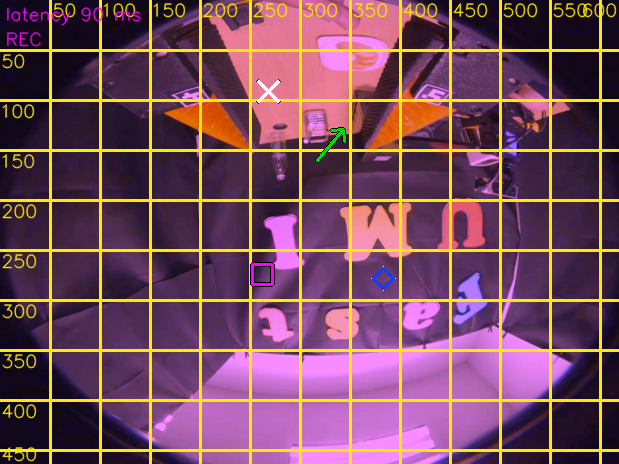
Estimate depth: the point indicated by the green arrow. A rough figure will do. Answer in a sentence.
From the viewpoint of this photo, the point indicated by the green arrow is 27 inches away.

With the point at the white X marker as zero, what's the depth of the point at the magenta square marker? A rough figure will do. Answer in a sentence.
The distance from the camera to the point at the magenta square marker exceeds that to the point at the white X marker by 25 inches.

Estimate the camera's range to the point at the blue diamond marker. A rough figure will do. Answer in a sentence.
Measured from the camera, the point at the blue diamond marker is 39 inches away.

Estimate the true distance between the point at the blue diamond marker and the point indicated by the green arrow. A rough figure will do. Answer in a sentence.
The point at the blue diamond marker and the point indicated by the green arrow sit about 32 inches from each other.

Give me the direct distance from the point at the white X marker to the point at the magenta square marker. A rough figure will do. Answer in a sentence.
In the real scene, the point at the white X marker and the point at the magenta square marker are separated by 36 inches, point to point.

